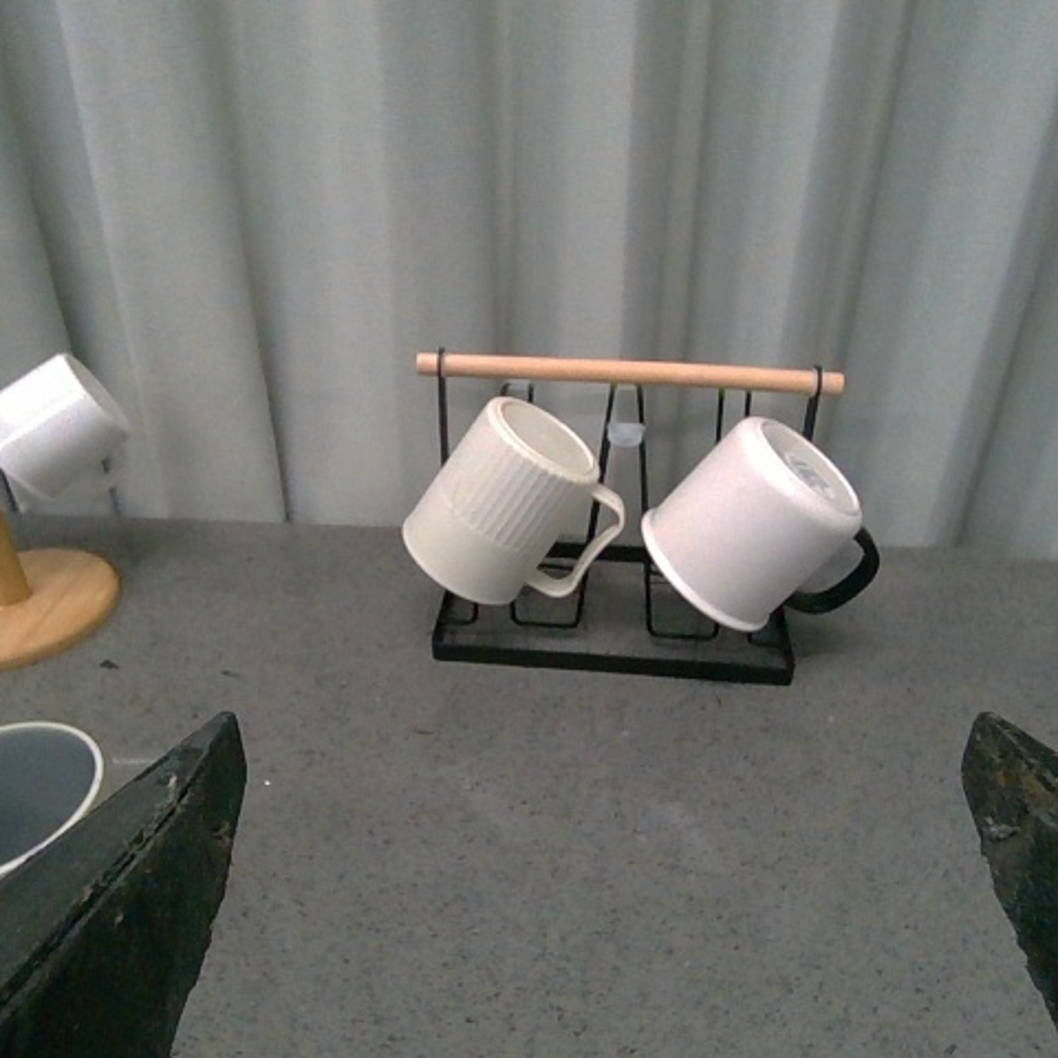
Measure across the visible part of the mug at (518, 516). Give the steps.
True size ≈ 11.4 cm
Edges: (463, 595), (576, 435)
Apparent size = √((576 - 463)² + (595 - 435)²) = 196 px
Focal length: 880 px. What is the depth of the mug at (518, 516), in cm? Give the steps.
Depth = focal length · true size / apparent size = 880 · 11.4 / 196 = 51.2 cm
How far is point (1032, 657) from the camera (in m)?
0.558
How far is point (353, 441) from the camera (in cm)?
67.5
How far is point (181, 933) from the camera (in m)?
0.083
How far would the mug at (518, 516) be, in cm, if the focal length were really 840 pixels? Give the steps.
Depth = focal length · true size / apparent size = 840 · 11.4 / 196 = 48.9 cm
